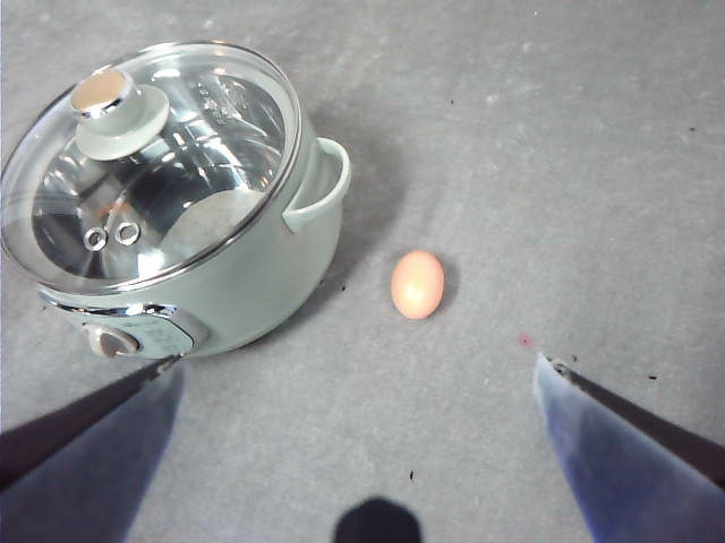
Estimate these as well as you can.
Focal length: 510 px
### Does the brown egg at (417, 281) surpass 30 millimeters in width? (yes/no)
Yes.

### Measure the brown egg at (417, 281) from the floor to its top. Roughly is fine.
36 millimeters.

